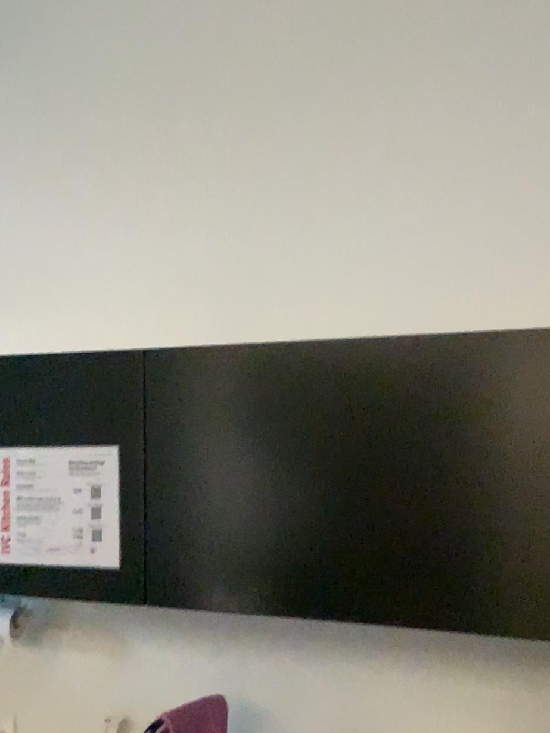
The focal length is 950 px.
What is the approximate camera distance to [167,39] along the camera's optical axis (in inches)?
82.7

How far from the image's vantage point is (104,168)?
7.10ft

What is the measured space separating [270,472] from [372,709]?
586 mm

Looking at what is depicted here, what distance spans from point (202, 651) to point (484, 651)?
623 mm

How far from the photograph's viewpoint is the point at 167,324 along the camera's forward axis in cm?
205

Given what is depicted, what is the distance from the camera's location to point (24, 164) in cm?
228

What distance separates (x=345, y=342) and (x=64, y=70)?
44.5 inches

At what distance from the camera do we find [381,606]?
145cm

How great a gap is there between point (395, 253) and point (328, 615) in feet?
2.33

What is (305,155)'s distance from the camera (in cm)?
193

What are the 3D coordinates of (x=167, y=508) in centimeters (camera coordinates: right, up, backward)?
(-18, -24, -163)

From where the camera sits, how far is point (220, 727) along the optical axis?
1847 millimetres

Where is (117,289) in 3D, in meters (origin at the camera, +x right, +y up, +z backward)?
(-0.34, 0.17, -2.13)

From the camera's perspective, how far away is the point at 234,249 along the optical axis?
200 cm

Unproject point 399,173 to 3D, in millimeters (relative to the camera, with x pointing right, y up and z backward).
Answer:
(241, 374, -1831)

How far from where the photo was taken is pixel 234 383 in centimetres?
158

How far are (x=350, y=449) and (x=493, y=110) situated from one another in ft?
2.36
